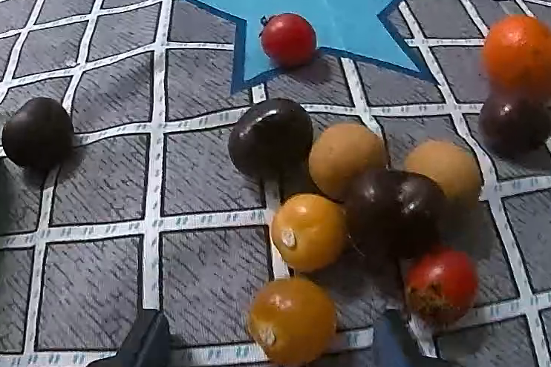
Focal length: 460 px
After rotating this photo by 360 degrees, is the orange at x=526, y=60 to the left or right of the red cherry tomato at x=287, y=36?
right
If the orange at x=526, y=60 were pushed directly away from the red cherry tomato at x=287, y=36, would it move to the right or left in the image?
right
